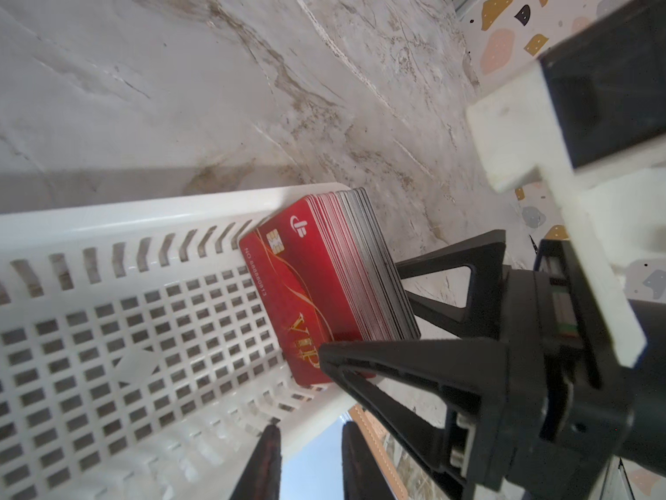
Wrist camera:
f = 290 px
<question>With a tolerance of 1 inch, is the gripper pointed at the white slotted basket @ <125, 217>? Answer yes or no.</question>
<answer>No.</answer>
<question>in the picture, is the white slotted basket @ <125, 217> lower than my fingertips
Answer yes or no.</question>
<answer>No.</answer>
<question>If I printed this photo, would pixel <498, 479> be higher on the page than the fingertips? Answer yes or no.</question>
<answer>No.</answer>
